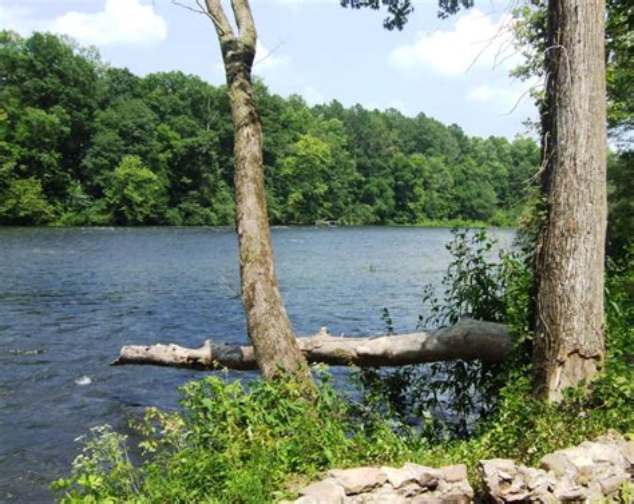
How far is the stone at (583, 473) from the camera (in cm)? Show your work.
Edge pixels: (584, 460), (584, 486)
True size: about 20.7 cm
Size in pixels = 486 - 460 = 26 px
Focal length: about 600 px
Depth = focal length * true size / size in pixels = 600 * 20.7 / 26 = 477.7 cm
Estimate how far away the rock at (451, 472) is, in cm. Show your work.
Edge pixels: (440, 472), (466, 468)
True size: about 22.2 cm
Size in pixels = sqrt((466 - 440)^2 + (472 - 468)^2) = 26 px
Depth = focal length * true size / size in pixels = 600 * 22.2 / 26 = 512.3 cm
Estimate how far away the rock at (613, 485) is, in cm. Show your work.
Edge pixels: (600, 489), (630, 476)
True size: about 26.6 cm
Size in pixels = sqrt((630 - 600)^2 + (489 - 476)^2) = 33 px
Depth = focal length * true size / size in pixels = 600 * 26.6 / 33 = 483.6 cm
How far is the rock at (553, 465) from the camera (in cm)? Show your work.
Edge pixels: (540, 463), (566, 463)
True size: about 21.8 cm
Size in pixels = 566 - 540 = 26 px
Depth = focal length * true size / size in pixels = 600 * 21.8 / 26 = 503.1 cm
